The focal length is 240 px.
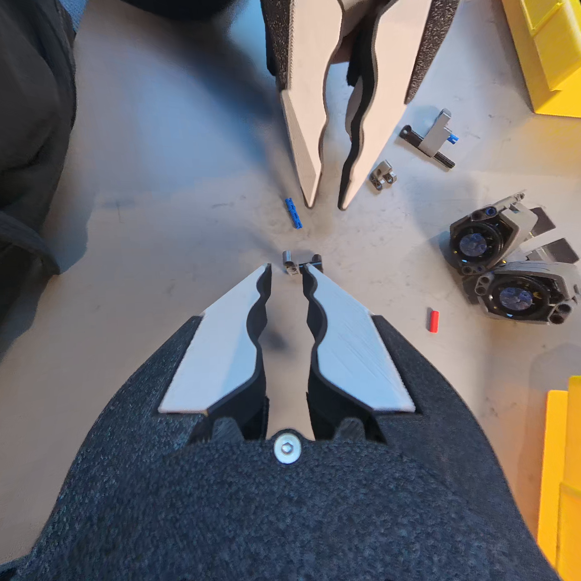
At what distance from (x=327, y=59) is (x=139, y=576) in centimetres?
18.4

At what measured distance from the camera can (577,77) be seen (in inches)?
7.79

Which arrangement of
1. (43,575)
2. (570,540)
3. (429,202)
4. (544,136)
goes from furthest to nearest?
1. (544,136)
2. (429,202)
3. (570,540)
4. (43,575)

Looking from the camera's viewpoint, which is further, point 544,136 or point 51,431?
point 544,136

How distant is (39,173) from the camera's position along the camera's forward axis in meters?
0.14

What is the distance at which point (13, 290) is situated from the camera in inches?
5.74

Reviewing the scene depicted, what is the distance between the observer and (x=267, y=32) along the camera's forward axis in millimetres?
119

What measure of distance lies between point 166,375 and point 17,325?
0.484ft

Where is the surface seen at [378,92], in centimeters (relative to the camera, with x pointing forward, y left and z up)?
(13.1, -4.7, 10.7)

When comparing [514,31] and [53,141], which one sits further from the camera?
[514,31]

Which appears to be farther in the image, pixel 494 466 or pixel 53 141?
pixel 53 141

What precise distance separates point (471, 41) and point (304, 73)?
26.2 centimetres

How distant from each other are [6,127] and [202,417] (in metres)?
0.18

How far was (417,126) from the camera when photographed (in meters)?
0.22

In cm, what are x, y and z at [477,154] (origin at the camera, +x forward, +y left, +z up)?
(22.0, -16.8, 12.3)

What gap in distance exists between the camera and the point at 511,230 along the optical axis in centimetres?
15.2

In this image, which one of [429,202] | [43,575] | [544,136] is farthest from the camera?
[544,136]

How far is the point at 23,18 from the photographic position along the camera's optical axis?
148mm

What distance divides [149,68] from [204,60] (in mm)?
45

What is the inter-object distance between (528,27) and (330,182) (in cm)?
24.3

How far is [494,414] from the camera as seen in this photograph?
17.1 cm

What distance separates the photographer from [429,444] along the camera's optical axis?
56 millimetres

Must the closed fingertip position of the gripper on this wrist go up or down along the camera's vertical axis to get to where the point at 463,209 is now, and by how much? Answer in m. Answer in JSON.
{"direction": "up", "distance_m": 0.053}

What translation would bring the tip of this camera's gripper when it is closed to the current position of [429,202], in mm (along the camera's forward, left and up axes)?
(50, -115, 59)

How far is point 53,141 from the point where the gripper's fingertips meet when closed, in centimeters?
16.8

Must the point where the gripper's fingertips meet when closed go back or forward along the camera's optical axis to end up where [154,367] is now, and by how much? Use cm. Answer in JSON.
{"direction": "back", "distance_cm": 7.9}

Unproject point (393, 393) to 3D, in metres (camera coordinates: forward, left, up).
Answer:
(0.067, -0.028, -0.028)
